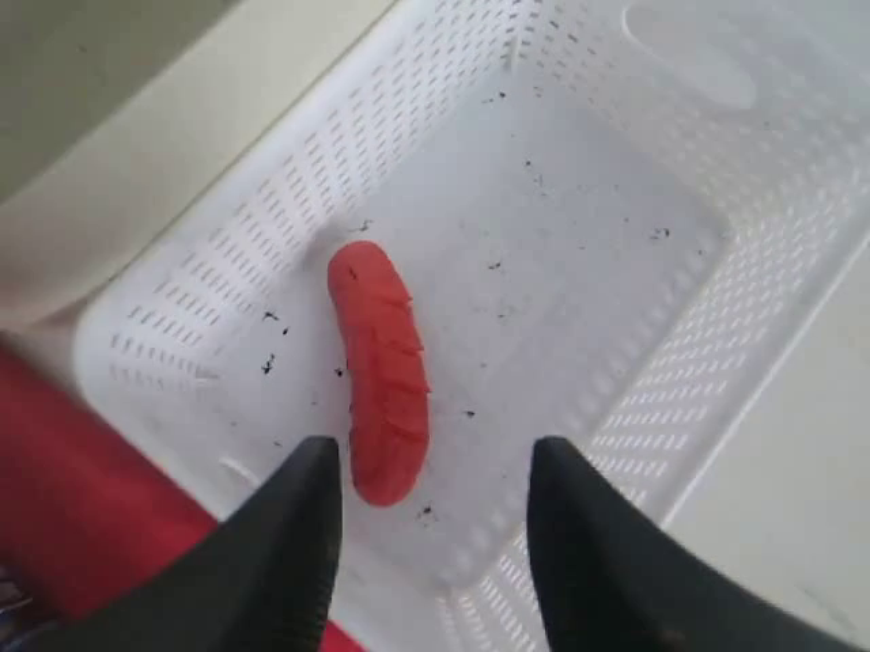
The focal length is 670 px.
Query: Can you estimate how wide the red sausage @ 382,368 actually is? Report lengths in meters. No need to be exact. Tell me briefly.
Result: The red sausage @ 382,368 is approximately 0.03 meters in width.
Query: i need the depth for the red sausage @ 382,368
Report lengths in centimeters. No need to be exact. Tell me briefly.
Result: Looking through the camera, the red sausage @ 382,368 is about 23 centimeters away.
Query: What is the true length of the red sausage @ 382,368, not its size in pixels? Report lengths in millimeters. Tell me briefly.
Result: The longest measurement of the red sausage @ 382,368 is around 96 millimeters.
